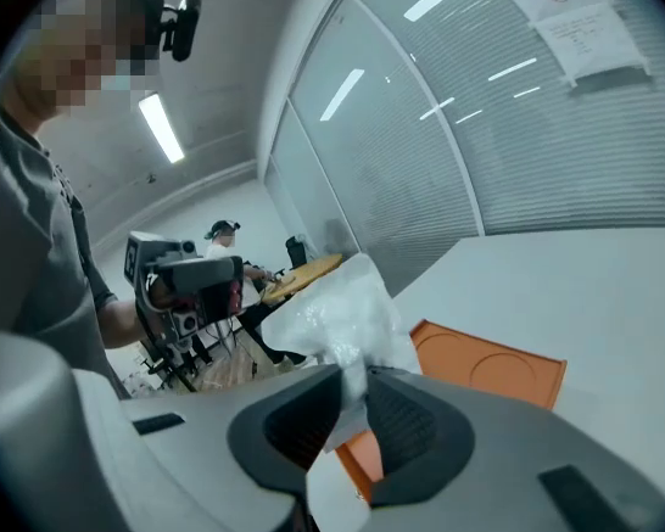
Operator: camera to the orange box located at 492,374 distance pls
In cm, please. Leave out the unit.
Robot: 15.7
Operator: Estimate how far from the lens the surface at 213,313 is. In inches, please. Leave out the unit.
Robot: 8.4
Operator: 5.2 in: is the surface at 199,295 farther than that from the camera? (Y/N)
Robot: Y
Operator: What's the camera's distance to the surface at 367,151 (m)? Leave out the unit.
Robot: 1.050
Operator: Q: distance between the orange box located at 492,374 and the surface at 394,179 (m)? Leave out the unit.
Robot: 1.073
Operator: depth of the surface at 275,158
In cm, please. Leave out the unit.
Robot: 227.4
